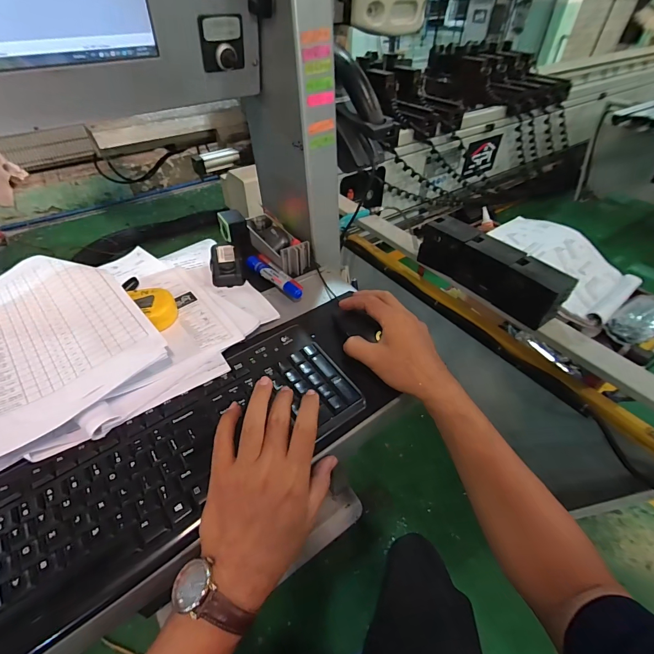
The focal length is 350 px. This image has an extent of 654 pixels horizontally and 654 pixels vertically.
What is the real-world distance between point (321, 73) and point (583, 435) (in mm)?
1082

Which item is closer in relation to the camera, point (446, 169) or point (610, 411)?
point (610, 411)

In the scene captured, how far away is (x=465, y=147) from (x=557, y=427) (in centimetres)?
217.2

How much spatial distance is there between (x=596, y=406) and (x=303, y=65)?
985 mm

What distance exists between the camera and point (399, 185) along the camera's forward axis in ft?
7.28

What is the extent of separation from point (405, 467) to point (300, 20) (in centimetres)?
140.2

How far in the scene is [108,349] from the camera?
39.3 centimetres

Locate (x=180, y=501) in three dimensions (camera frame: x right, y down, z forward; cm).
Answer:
(-13.1, 15.6, 31.5)

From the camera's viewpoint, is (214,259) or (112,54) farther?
(214,259)

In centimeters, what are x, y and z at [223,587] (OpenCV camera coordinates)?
(-8.1, 20.2, 27.5)

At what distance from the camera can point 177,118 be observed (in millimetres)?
2045

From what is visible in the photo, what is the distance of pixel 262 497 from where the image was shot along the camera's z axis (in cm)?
29.6

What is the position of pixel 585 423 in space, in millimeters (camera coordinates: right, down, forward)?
(687, 257, 939)

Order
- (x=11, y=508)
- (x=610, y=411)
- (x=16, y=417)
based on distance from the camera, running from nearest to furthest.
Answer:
(x=11, y=508)
(x=16, y=417)
(x=610, y=411)

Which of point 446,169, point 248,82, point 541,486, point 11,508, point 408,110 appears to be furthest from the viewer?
point 446,169

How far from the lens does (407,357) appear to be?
15.26 inches

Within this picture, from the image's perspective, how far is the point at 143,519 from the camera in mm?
305

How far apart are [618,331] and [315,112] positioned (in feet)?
3.09

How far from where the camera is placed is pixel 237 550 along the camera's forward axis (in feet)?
0.93

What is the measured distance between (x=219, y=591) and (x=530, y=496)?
0.31 meters

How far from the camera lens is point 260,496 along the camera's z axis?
29.6cm

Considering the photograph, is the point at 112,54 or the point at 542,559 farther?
the point at 112,54

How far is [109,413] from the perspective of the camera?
35.8 centimetres
